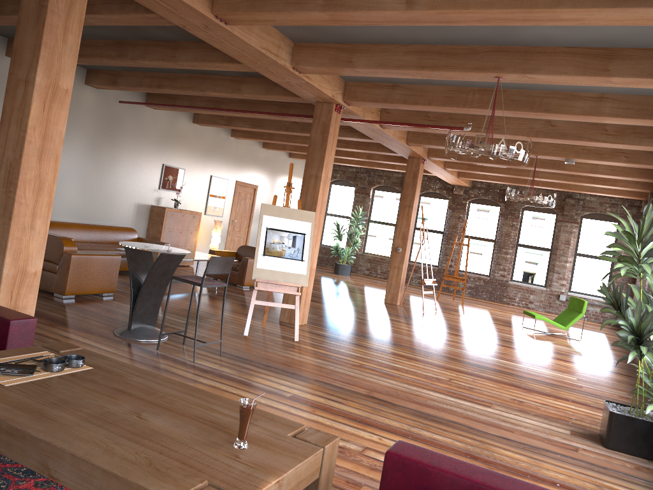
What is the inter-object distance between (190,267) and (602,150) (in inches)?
327

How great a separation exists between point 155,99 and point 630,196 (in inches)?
410

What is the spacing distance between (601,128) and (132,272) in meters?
6.23

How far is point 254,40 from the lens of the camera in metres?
5.65

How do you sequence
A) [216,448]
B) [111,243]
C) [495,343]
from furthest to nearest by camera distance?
[111,243] > [495,343] > [216,448]

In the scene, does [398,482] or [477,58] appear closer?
[398,482]

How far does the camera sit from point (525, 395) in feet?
19.7

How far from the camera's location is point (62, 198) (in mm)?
9728

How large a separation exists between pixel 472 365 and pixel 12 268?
533 centimetres

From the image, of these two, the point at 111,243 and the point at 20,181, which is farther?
the point at 111,243

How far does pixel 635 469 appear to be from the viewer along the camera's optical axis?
4.30 metres

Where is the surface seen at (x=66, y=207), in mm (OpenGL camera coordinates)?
(-4527, 195, -9817)

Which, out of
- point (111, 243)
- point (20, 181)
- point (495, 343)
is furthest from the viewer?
point (111, 243)

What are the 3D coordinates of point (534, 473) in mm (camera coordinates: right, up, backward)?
(1424, -1748, -3876)

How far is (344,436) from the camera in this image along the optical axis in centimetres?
398

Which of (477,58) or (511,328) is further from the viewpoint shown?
(511,328)

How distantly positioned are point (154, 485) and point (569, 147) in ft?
28.9

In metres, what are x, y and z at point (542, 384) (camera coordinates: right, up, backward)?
(2.55, -1.95, -6.65)

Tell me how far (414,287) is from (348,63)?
11.3 meters

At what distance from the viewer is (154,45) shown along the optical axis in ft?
23.7

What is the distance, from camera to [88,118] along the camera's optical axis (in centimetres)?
997

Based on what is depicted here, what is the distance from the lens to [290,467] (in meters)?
2.09

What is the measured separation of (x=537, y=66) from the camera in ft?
17.1
